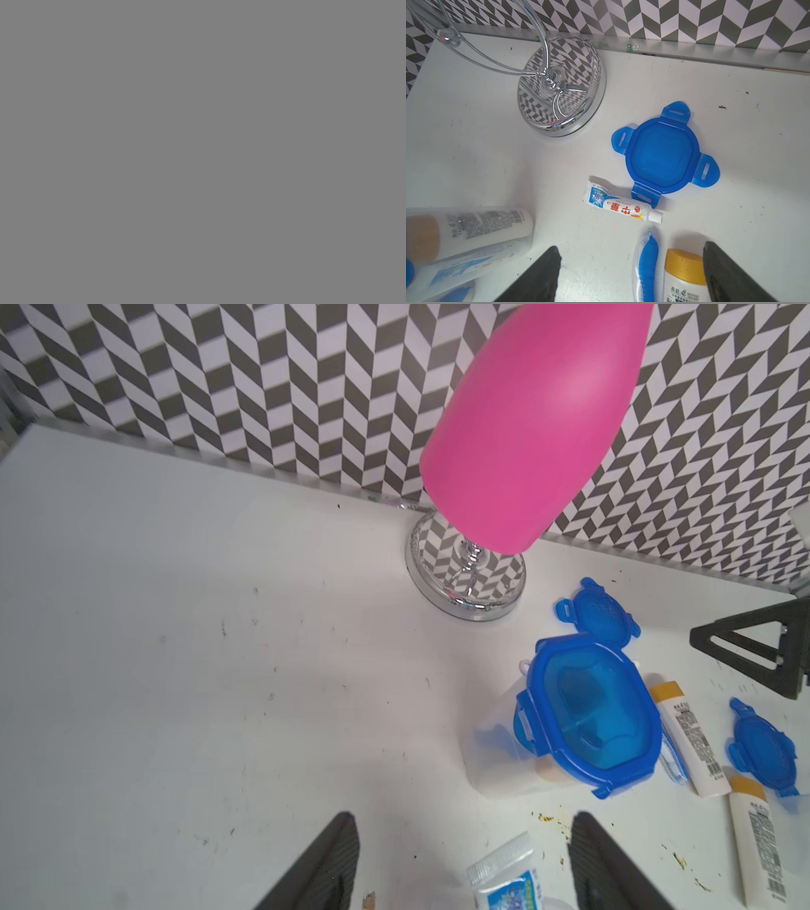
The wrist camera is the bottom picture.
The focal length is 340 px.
[INFO] the point at x=405, y=641 depth value: 34.3 cm.
[INFO] depth to the point at x=544, y=628: 39.0 cm.
[INFO] the toothpaste tube near x=503, y=875 depth (from camera): 25.0 cm.
[INFO] nearer item, the point at x=181, y=355 vs the point at x=653, y=567: The point at x=181, y=355.
[INFO] the point at x=627, y=775 depth value: 16.1 cm.
[INFO] the point at x=322, y=670 depth from viewpoint: 31.0 cm.
[INFO] distance camera to the point at x=696, y=707: 37.4 cm.
